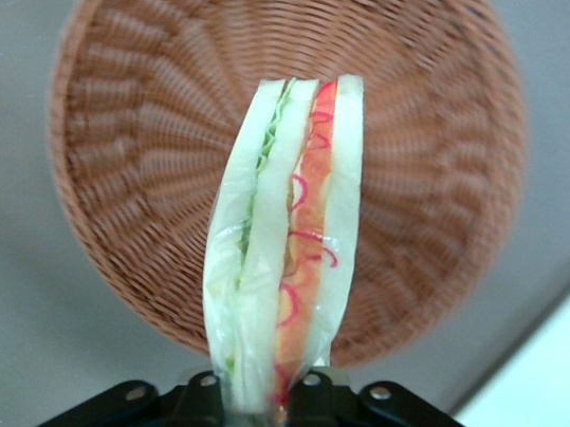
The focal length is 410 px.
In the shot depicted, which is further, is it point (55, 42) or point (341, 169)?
point (55, 42)

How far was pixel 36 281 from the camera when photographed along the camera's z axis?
37.6 cm

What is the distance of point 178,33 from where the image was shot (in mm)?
283

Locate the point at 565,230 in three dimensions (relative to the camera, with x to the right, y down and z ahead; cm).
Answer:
(19.9, 1.2, 28.1)

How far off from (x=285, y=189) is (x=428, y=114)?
0.530 ft

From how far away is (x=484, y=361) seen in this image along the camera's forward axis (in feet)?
1.04

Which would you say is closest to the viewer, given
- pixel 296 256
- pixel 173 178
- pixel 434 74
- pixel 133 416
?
pixel 133 416

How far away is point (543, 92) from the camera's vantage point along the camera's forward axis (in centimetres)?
26.2

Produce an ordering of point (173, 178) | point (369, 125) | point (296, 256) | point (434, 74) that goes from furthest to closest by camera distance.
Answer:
point (173, 178) > point (369, 125) > point (434, 74) > point (296, 256)

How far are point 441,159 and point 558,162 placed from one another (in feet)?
0.27

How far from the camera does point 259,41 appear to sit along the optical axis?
0.28 meters

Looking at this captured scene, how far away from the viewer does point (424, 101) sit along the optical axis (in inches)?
10.39

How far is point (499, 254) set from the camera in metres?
0.29

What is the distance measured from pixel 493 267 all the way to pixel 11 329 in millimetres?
430

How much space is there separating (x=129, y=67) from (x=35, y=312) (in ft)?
0.82

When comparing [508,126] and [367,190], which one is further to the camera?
[367,190]

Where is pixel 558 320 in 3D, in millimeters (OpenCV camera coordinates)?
(205, 80, 295)

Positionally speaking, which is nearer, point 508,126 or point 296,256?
point 296,256

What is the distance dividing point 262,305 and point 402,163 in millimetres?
184

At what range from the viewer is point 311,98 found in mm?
168

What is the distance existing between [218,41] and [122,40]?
0.06 meters

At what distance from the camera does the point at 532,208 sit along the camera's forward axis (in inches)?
11.08

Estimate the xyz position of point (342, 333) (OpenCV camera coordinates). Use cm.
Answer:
(4.1, 8.5, 28.8)
